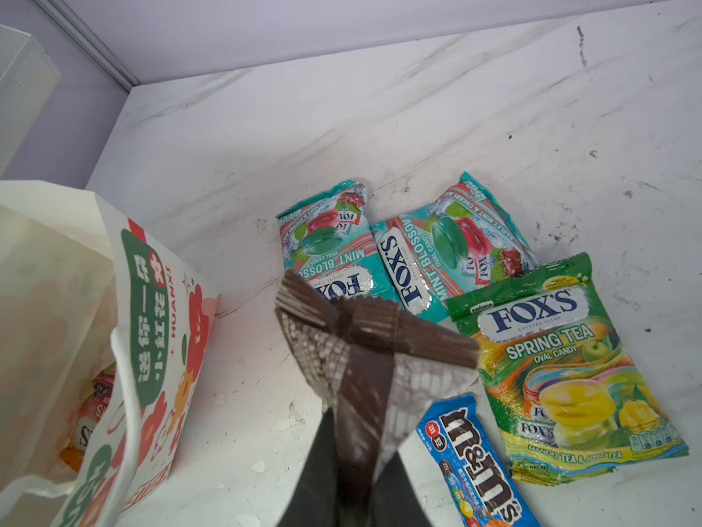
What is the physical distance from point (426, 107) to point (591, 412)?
377mm

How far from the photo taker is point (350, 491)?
0.071 m

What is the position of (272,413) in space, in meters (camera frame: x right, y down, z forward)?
(-0.088, 0.157, 0.335)

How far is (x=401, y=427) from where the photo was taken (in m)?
0.073

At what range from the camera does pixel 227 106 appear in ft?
1.748

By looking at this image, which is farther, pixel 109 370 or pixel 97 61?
pixel 97 61

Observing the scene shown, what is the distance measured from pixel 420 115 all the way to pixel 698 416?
0.404m

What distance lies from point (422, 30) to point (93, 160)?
0.667 metres

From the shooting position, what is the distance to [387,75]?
1.500 ft

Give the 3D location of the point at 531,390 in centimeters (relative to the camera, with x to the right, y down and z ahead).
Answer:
(15.5, 10.1, 25.5)

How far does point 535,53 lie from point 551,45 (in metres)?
0.023

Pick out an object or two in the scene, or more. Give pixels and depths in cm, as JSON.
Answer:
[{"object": "green pouch", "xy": [558, 373], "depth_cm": 25.3}, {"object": "dark brown packet", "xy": [367, 351], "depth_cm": 7.7}]

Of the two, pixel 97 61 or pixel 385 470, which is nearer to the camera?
pixel 385 470

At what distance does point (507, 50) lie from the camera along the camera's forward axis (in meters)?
0.414

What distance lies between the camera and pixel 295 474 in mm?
309

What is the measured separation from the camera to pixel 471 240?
29.7 centimetres

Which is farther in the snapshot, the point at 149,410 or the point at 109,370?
the point at 109,370

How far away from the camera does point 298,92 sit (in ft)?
1.631
